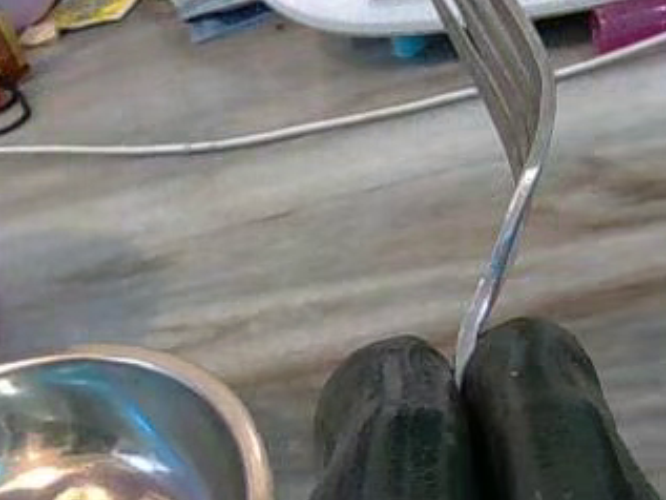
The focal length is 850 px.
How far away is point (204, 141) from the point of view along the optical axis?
0.367m

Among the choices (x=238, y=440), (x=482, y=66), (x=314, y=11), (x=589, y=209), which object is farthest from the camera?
(x=314, y=11)

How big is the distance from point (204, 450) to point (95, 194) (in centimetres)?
19.7

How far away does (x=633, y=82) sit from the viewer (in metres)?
0.301

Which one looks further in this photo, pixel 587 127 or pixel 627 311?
pixel 587 127

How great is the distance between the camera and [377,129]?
33.0 cm

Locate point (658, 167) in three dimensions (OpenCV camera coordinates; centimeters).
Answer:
(10.0, -2.5, 25.7)

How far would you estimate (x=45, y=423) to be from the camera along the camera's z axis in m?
0.204

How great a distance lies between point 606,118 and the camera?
0.944 feet

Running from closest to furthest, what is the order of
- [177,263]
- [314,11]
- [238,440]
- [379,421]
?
[379,421] < [238,440] < [177,263] < [314,11]

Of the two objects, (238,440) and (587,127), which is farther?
(587,127)

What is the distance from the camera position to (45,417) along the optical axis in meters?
0.204

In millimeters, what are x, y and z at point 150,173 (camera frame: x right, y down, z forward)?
(-74, -31, 358)

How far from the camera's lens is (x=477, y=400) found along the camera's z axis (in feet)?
0.272

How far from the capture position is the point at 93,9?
1.783ft

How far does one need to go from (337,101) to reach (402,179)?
0.077m

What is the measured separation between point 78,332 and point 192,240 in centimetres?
5.2

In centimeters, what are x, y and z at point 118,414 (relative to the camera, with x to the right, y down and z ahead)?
(-5.0, 3.9, 20.0)

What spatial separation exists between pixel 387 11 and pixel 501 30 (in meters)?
0.220

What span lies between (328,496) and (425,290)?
175 millimetres

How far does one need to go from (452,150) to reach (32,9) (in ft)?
1.060

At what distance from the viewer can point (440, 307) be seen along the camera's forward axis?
0.768ft
